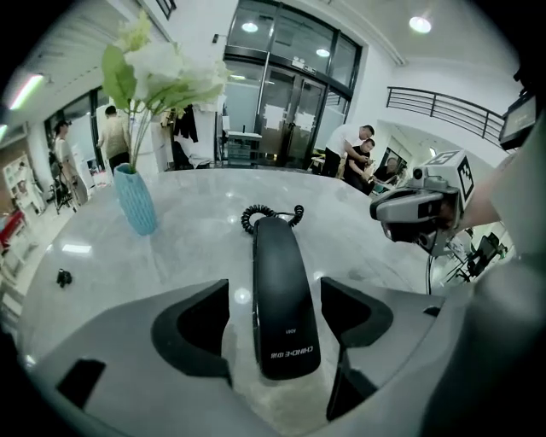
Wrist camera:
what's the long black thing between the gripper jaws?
A telephone handset.
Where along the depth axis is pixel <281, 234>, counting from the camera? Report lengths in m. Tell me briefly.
Depth: 0.158 m.
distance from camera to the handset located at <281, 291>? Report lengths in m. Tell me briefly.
0.100 m, roughly.
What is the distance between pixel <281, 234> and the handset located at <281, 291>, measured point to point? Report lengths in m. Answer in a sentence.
That's roughly 0.071 m.
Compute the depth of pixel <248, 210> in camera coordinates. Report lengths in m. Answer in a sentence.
It's 0.219 m away.
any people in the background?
Yes, several people.
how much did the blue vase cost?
Can't tell the vase's price from a photo.
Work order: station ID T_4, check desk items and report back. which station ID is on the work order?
The station ID is T_4.
